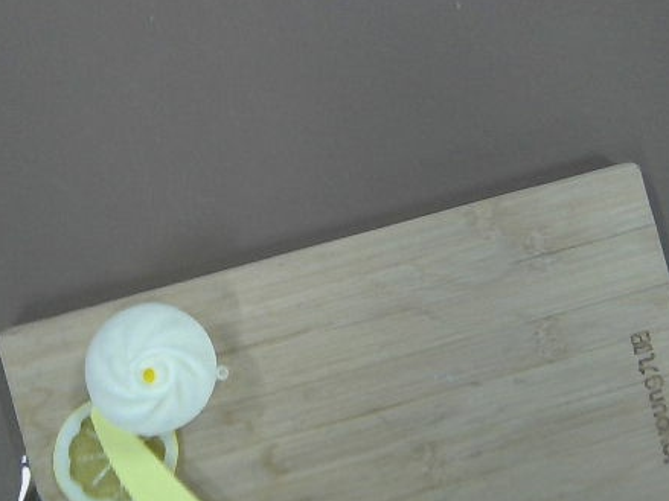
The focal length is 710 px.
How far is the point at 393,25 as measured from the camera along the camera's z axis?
0.369 m

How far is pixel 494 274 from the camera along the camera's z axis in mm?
361

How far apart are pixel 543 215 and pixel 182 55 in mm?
200

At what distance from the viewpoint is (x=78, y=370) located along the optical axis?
33.5 cm

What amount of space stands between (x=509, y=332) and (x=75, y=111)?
0.803 ft

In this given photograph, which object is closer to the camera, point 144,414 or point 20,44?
point 144,414

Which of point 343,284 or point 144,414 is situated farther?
point 343,284

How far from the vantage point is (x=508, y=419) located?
36.0cm

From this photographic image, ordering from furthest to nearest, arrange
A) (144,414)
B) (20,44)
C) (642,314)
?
(642,314) → (20,44) → (144,414)

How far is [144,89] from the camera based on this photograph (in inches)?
13.92

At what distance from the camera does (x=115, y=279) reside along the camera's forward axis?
352 millimetres

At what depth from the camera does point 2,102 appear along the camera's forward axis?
0.345 m

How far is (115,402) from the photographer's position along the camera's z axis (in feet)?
1.001

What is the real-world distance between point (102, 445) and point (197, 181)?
13.5cm

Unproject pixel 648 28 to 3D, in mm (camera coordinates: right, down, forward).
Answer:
(166, -118, 385)

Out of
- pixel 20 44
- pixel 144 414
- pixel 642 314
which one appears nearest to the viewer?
pixel 144 414

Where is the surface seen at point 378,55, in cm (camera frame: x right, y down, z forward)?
(2.3, -10.2, 36.8)

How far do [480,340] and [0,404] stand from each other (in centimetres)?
24.1

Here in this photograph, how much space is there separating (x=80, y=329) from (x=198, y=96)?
0.131 metres

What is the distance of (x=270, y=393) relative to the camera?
1.137 ft

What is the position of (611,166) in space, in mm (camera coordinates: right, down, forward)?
(145, -44, 383)

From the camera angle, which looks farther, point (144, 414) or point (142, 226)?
point (142, 226)

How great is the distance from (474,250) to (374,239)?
5.0 centimetres
